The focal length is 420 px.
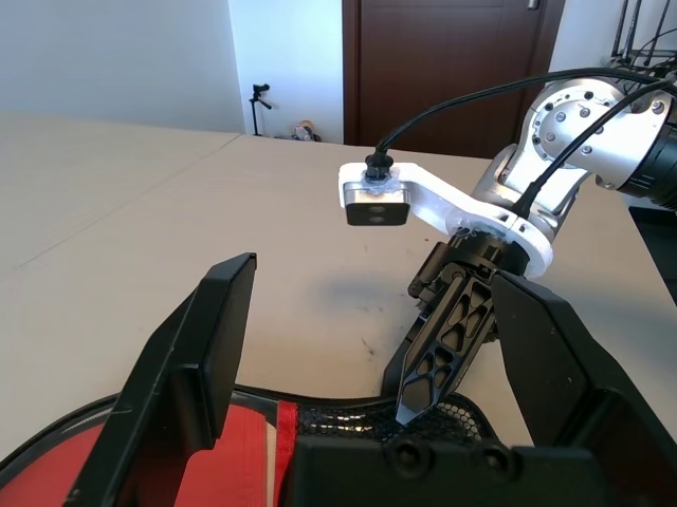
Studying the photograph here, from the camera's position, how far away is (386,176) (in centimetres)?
27.6

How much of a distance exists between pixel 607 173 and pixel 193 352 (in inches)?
10.39

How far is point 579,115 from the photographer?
242 mm

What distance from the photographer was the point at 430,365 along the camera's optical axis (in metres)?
0.219

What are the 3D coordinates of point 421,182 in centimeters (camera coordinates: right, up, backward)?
(5.4, 4.8, -27.5)

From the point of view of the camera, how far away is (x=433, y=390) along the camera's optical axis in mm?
219

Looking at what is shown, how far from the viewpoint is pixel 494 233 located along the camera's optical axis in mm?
256

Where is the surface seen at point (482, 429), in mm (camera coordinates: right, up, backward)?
(89, -108, -257)

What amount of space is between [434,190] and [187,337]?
217mm

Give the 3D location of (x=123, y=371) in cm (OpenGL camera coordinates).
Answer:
(-15.5, -8.4, -30.1)

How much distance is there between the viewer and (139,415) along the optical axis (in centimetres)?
6.7

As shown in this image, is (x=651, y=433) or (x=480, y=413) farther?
(x=480, y=413)

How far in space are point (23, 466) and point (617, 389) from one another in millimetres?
284

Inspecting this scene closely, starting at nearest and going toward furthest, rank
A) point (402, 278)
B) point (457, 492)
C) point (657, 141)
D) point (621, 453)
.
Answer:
point (457, 492) → point (621, 453) → point (657, 141) → point (402, 278)

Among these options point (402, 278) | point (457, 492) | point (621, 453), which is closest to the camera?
point (457, 492)

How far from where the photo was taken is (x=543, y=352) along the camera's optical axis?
0.096 meters

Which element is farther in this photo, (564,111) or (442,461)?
(564,111)

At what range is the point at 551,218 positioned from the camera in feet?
0.878

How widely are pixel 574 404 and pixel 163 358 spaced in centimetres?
8.0

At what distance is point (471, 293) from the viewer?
227mm

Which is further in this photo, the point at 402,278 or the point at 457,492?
the point at 402,278

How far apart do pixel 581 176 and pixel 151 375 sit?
10.79 inches

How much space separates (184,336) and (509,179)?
245 millimetres
